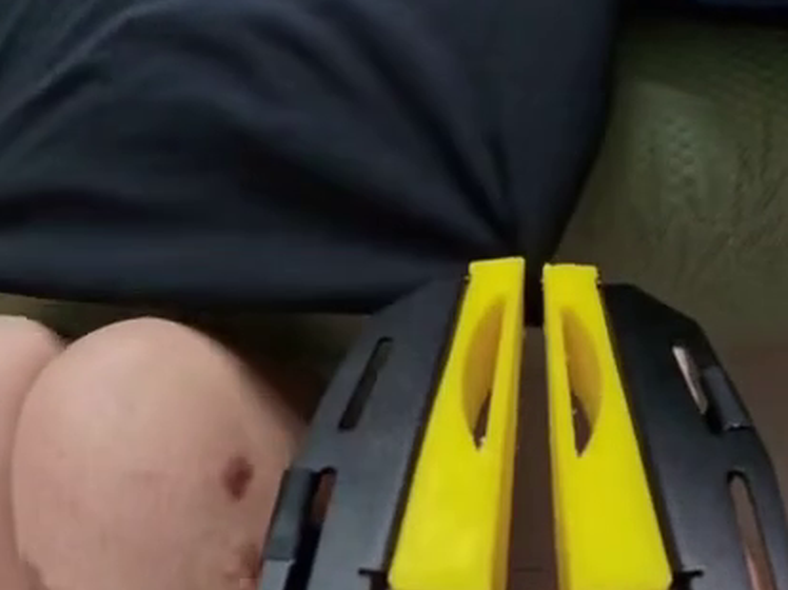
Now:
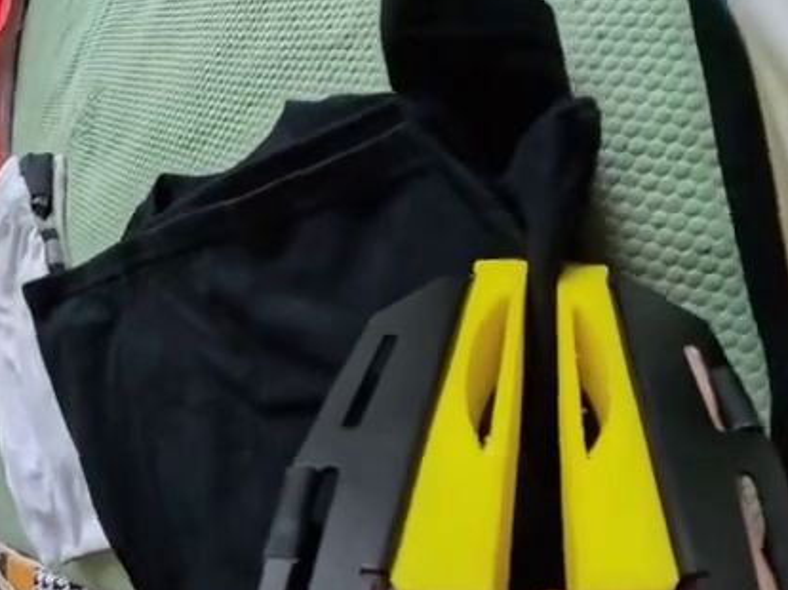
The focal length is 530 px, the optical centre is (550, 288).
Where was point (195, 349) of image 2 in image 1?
out of view
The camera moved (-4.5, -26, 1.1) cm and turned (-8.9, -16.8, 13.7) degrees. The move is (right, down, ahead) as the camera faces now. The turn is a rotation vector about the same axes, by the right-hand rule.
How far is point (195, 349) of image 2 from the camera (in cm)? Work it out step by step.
Match in image 1: out of view, so can't triangulate
Estimated depth: about 29.1 cm
